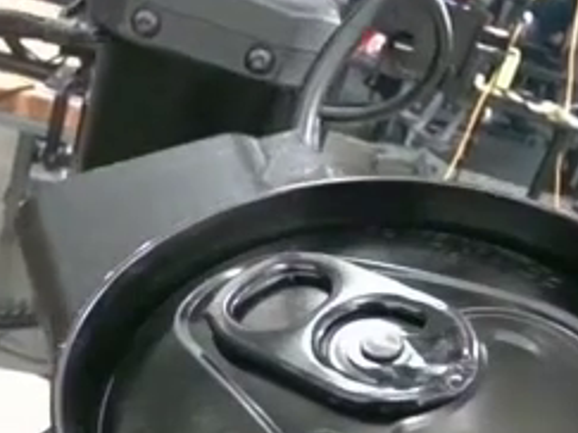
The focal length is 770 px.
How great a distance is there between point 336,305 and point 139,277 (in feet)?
0.073

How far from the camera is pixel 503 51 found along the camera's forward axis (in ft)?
13.273

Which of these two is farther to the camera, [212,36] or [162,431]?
[212,36]

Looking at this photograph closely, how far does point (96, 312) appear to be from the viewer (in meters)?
0.081

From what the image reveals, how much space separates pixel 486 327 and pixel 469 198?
19mm

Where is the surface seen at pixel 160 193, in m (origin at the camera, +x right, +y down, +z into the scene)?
(-0.023, -0.004, 0.139)

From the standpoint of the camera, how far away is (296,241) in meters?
0.093

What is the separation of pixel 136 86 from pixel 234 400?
0.134m

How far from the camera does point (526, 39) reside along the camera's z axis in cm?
442.9

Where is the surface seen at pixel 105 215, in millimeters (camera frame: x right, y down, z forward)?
(-32, 0, 138)

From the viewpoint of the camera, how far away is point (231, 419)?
0.237ft

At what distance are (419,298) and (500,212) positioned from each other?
0.055 ft

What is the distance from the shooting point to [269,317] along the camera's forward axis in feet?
0.272

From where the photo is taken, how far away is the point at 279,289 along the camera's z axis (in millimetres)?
86

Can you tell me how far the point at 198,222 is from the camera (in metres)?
0.089

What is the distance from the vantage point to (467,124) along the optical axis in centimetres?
416.7

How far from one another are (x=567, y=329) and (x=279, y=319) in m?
0.030

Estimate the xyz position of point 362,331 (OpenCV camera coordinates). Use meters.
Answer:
(0.008, 0.012, 0.079)
